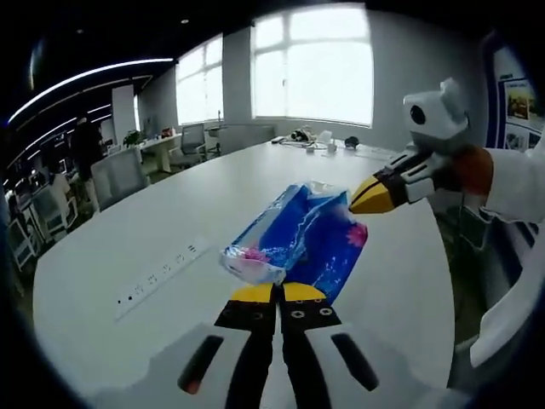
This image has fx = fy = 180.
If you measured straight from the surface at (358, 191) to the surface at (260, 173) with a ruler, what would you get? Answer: 0.642 meters
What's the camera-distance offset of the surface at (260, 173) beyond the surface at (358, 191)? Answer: 0.606 meters
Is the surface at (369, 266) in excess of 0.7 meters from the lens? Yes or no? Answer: No
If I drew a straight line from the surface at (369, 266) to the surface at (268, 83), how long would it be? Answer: 2.644 meters
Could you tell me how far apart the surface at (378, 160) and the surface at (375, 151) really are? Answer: 0.342 meters
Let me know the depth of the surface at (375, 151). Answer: 1.306 meters
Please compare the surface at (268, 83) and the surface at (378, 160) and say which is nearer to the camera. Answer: The surface at (378, 160)
